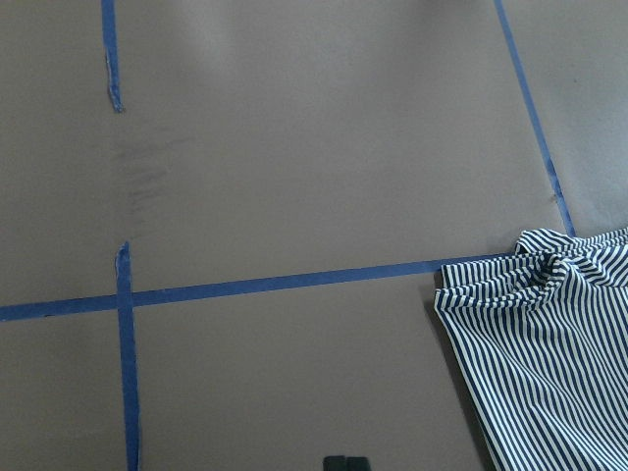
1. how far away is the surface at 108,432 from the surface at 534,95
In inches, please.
19.3in
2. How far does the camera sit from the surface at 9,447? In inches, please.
10.9in
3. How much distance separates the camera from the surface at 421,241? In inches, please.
15.4in
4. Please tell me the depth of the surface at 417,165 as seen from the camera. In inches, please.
16.2in
